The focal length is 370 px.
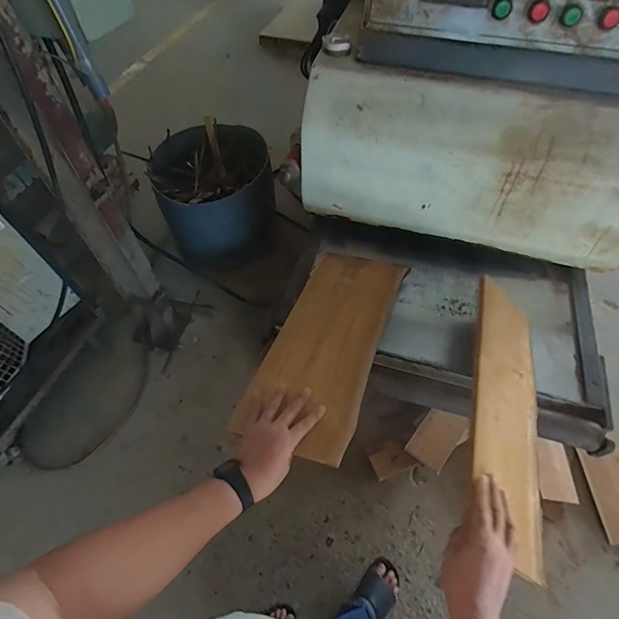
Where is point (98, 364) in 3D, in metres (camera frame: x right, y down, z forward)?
(-0.930, 0.241, 1.642)

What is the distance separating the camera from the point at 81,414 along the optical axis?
160.5 cm

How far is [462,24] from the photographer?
2.280ft

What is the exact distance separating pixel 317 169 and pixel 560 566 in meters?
1.480

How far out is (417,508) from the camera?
1.320m

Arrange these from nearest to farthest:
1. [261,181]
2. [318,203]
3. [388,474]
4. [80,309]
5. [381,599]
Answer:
[318,203] < [381,599] < [388,474] < [80,309] < [261,181]

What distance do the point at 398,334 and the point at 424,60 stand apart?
22.55 inches

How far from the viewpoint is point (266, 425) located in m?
0.553

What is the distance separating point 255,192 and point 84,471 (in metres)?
1.403

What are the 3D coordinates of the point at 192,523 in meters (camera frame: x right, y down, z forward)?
(-0.141, 0.257, 0.447)

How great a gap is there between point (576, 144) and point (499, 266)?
0.333 m

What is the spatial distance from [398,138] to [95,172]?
884mm

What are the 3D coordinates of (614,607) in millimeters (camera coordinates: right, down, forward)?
(1000, 975, 1220)

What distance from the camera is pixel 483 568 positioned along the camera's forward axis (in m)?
0.444

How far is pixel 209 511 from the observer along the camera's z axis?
462mm

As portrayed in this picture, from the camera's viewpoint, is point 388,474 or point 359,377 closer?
point 359,377

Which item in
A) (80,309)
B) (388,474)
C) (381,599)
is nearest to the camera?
(381,599)

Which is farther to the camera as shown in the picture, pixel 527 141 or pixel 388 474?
pixel 388 474

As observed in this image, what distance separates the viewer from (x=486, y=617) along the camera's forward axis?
420mm

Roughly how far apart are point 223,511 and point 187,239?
1530 millimetres

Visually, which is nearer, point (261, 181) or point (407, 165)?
point (407, 165)

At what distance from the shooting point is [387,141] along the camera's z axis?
75.2 centimetres

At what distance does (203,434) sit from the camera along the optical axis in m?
1.581
